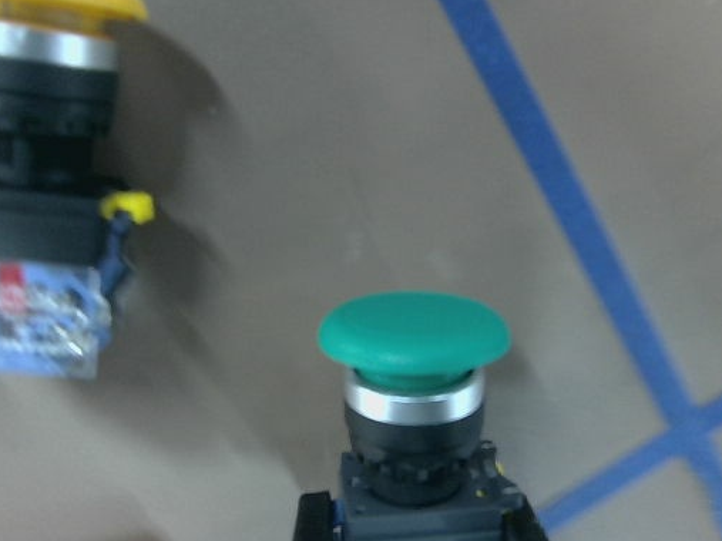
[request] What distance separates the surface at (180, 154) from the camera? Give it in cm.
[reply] 15.5 cm
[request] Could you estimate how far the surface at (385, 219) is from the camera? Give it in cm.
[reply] 16.4 cm
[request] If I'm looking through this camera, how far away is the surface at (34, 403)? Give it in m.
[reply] 0.162 m
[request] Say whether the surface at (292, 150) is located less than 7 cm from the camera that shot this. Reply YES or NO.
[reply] NO
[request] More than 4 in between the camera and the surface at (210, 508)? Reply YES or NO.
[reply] YES
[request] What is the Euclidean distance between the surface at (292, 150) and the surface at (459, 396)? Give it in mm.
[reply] 70 mm
